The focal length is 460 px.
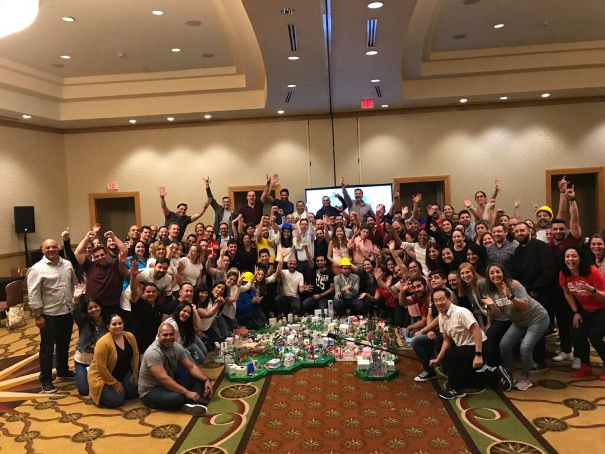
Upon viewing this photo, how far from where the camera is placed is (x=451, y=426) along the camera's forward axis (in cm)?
362

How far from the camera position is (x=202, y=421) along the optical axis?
3.91 metres

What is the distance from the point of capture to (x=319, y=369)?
16.4 ft

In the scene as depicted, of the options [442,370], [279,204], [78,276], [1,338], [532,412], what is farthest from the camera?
[279,204]

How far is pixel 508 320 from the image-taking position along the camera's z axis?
4.50 metres

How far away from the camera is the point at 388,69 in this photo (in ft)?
24.9

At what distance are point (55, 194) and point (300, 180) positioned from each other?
5.92 m

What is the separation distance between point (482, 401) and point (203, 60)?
764 centimetres

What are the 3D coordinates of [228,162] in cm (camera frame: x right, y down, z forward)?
(-178, -156, 1103)

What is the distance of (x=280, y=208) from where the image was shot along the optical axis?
9.12 metres

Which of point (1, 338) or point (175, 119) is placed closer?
point (1, 338)

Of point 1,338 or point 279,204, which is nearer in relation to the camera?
point 1,338

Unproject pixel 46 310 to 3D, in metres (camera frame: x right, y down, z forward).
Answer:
(-2.63, 0.85, 4.70)

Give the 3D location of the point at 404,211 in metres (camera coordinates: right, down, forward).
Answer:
(1.80, -0.28, 8.04)

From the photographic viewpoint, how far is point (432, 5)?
20.8ft

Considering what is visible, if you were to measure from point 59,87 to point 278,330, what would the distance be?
290 inches

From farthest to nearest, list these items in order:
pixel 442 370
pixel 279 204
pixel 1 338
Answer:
pixel 279 204 > pixel 1 338 > pixel 442 370

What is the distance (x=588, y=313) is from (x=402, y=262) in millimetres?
2290

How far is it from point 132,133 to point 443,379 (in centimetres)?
940

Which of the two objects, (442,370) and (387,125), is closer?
(442,370)

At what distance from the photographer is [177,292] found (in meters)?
5.78

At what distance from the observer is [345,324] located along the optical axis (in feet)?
20.6

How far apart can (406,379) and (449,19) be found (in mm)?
5596
